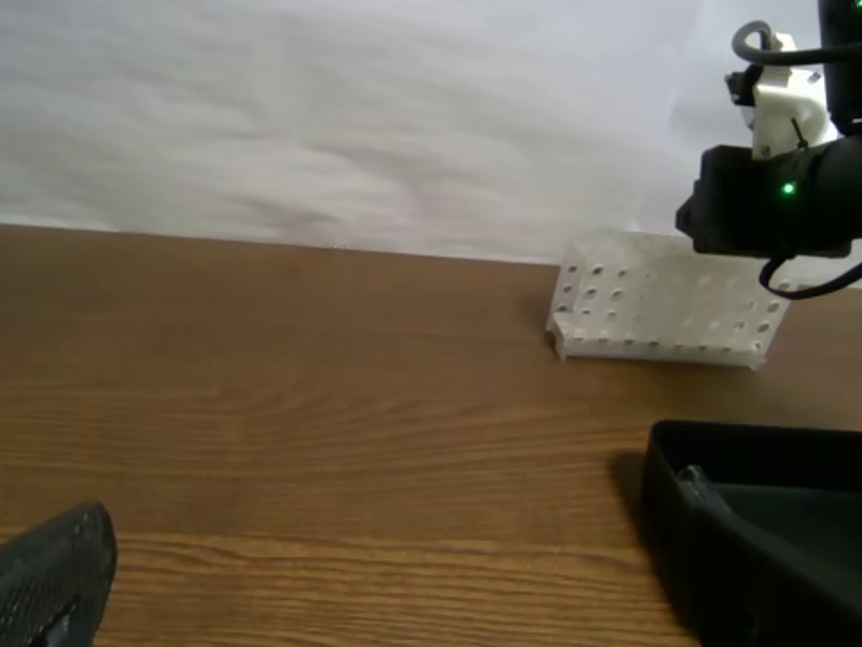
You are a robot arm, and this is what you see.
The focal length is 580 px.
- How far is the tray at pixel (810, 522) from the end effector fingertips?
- 354 millimetres.
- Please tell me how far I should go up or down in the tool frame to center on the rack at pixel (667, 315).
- Down: 126 millimetres.
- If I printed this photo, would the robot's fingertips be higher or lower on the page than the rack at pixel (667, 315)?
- Lower.
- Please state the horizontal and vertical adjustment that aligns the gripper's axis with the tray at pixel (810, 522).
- Right: 240 millimetres, down: 180 millimetres.
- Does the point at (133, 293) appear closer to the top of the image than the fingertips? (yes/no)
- Yes.
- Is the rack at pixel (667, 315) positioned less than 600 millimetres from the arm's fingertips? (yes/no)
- Yes.
